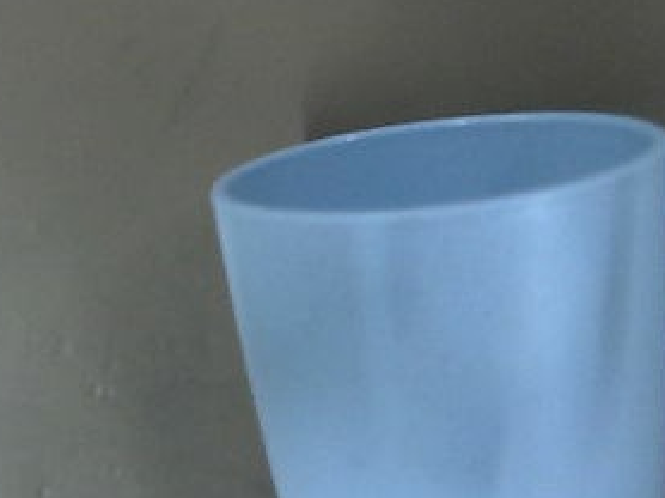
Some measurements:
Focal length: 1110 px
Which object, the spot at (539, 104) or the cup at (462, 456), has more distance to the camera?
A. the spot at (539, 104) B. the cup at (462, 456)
A
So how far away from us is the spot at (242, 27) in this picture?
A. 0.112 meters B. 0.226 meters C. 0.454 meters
B
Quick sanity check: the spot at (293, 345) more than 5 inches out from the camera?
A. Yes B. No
A
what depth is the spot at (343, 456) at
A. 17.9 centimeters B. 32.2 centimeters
A
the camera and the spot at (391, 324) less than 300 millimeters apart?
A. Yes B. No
A
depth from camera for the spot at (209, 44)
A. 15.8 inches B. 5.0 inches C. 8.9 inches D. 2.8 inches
C
